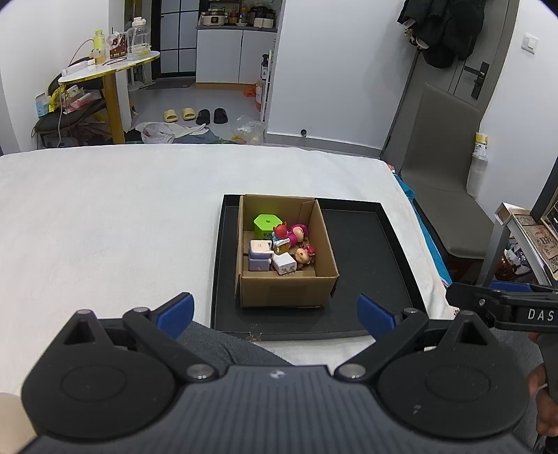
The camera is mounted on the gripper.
Locate the yellow-legged side table and estimate the distance from the camera (cm). Don't guess: give 'skip' if it isn't shown.
<107, 70>, 75.0 cm
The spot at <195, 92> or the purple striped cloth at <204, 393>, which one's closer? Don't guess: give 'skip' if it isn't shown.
skip
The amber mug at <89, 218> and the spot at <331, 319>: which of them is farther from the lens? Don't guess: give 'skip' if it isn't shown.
skip
What's nearer the camera in this picture, the lilac block at <259, 254> or the spot at <331, 224>? Don't guess: give 'skip' if it isn't shown.
The lilac block at <259, 254>.
Do you have the grey chair in sight? Yes or no?
Yes.
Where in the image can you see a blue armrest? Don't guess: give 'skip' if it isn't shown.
skip
